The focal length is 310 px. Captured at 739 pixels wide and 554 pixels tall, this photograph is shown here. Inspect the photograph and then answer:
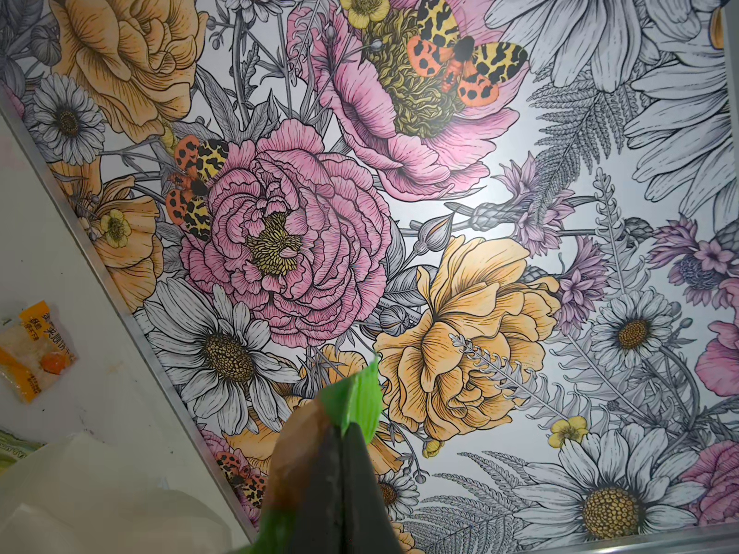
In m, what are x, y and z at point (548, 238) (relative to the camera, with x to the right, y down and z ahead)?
(0.265, -0.054, 0.489)

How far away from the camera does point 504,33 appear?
413mm

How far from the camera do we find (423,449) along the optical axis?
1.992 ft

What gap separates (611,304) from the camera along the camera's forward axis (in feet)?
1.688

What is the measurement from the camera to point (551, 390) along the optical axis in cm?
56.1

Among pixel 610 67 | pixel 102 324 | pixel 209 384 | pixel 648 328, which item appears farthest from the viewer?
pixel 209 384

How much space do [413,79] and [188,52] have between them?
12.82 inches

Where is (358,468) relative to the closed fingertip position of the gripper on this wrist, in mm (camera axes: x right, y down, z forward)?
(6, -5, -18)

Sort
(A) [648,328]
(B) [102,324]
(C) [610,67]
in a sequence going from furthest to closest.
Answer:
(A) [648,328]
(B) [102,324]
(C) [610,67]

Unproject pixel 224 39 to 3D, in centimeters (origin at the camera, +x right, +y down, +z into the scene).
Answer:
(-20.6, -31.7, 41.7)

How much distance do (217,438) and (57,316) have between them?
0.360 m

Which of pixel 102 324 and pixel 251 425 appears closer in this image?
pixel 102 324

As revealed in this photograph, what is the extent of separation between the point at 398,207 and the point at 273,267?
8.86 inches

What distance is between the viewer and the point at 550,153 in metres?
0.455

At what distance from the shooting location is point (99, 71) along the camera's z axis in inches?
17.03

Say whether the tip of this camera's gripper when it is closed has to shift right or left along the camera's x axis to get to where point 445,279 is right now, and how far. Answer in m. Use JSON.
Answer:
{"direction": "right", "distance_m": 0.128}

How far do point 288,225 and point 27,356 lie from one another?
36.6cm

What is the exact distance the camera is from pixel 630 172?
459 millimetres

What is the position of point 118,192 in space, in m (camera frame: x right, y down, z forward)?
(-0.421, -0.133, 0.484)

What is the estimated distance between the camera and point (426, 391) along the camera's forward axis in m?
0.571

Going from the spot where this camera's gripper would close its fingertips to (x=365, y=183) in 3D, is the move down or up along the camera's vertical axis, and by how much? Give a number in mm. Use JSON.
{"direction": "up", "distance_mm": 182}

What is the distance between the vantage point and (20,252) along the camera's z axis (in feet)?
1.284

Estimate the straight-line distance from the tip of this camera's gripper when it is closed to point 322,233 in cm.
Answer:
42.1

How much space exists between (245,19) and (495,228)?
45.5cm

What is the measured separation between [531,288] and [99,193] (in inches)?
28.60

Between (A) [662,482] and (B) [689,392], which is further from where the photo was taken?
(A) [662,482]

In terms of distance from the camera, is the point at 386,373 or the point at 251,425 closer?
the point at 386,373
